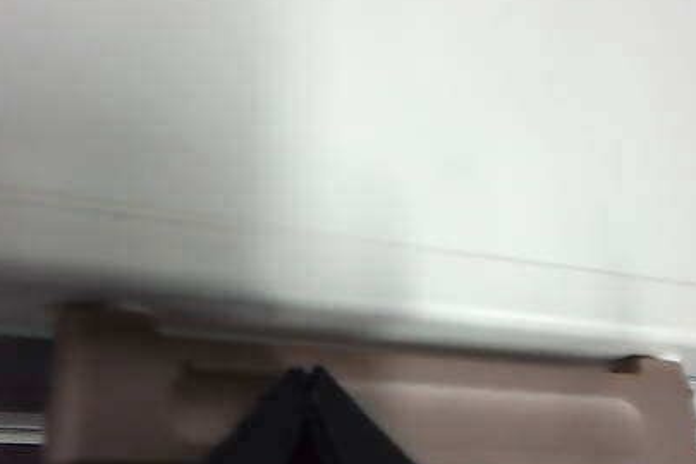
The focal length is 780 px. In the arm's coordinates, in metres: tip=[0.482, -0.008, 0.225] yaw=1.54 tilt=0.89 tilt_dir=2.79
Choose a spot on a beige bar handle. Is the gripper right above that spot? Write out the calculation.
Beige bar handle: pixel (430, 416)
Going straight down, the gripper lands at: (299, 431)
Offset right in the image ≈ 0.029 m
Offset up in the image ≈ 0.006 m
Image right, in the arm's axes = (cos(yaw), sin(yaw)) = (cos(1.54), sin(1.54)) = (0.031, 1.000)
Image up, in the arm's axes = (-sin(yaw), cos(yaw)) = (-1.000, 0.031)
Move = offset right × image right + offset up × image up = 0.029 × (0.031, 1.000) + 0.006 × (-1.000, 0.031) = (-0.005, 0.029) m
New position = tip + move = (0.482, -0.008) + (-0.005, 0.029) = (0.477, 0.021) m
Distance to move = √((-0.005)² + 0.029²) = 0.029 m
Lined up (within 0.02 m)? 0.029 ≥ 0.02, so no
